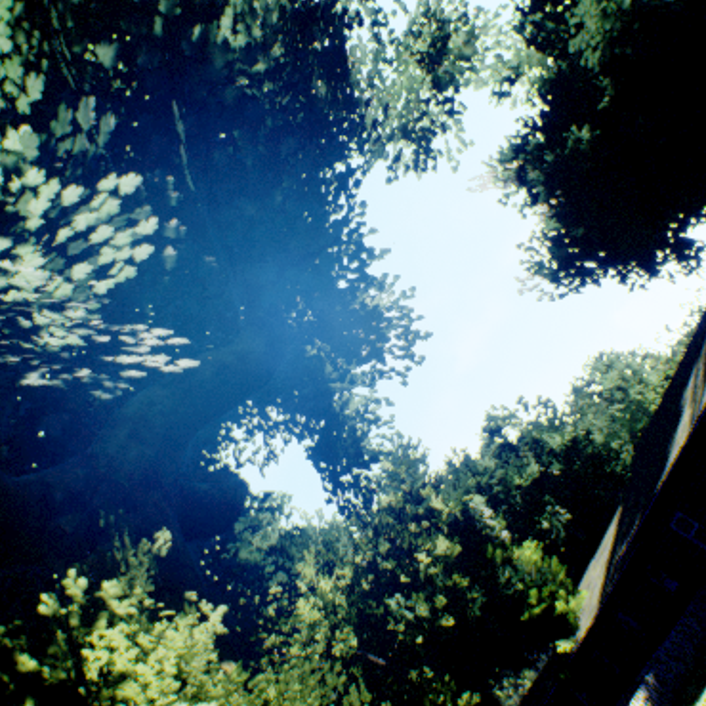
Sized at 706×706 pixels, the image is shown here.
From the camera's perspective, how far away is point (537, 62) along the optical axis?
39.9 metres

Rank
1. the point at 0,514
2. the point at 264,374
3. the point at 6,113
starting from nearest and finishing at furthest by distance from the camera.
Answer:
the point at 6,113 → the point at 0,514 → the point at 264,374

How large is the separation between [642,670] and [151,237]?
123 feet

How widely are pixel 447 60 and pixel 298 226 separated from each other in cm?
1020

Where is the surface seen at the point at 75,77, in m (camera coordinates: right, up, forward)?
(-6.80, 6.77, 14.46)

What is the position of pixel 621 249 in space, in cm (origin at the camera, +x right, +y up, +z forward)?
(1384, 547, 3157)

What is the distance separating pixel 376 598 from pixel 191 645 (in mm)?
42388

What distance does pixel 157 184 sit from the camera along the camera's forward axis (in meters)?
13.6

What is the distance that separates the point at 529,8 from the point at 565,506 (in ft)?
139

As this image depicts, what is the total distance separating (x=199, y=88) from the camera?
16665 mm

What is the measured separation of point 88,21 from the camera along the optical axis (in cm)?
1801

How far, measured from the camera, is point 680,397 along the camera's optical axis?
2513 cm

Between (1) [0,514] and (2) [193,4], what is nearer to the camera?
(1) [0,514]

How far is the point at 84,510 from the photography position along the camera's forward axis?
43.9ft

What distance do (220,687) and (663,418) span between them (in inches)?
1009

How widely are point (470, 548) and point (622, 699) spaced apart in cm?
1251

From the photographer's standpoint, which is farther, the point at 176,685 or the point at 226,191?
the point at 226,191

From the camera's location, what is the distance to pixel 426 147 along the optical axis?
903 inches

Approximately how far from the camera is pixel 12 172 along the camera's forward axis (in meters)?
8.55

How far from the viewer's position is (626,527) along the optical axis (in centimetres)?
2739

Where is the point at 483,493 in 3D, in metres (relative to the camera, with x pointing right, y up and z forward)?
(11.28, -11.99, 53.95)

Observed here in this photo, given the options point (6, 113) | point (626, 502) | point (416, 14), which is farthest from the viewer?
point (626, 502)

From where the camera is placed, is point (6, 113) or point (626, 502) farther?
point (626, 502)
